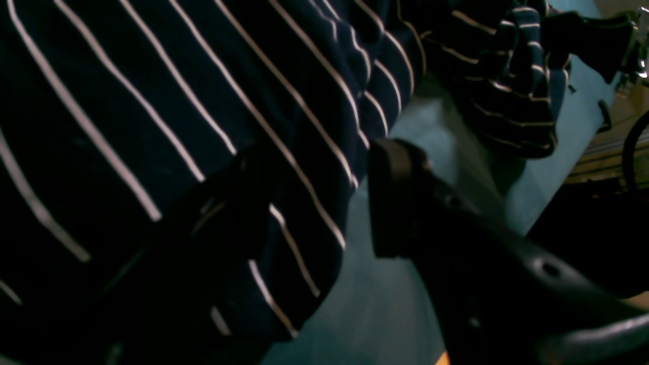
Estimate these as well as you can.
I'm checking: the surface at (447,179) further than 20 inches from the camera? Return a boolean. False
I'm checking: the surface at (385,120) further than 10 inches from the camera? Return a boolean. False
I'm checking: the surface at (574,151) further than 40 inches from the camera? Return a boolean. False
I'm checking: the surface at (485,189) further than 5 inches from the camera? Return a boolean. True
I'm checking: the surface at (404,293) further than 5.1 inches from the camera? Return a boolean. True
